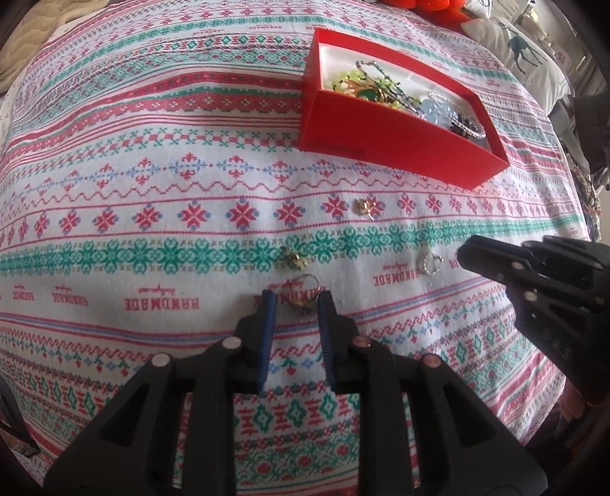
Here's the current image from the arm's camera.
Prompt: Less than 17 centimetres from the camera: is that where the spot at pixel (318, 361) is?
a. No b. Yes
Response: b.

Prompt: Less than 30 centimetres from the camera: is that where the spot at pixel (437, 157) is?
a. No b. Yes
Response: b.

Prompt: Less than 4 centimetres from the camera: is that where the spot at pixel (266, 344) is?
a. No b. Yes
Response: a.

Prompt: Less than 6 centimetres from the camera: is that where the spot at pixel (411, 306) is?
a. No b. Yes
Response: a.

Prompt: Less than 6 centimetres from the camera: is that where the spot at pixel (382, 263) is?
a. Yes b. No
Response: b.

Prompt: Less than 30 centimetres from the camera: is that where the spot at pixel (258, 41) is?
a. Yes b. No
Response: a.

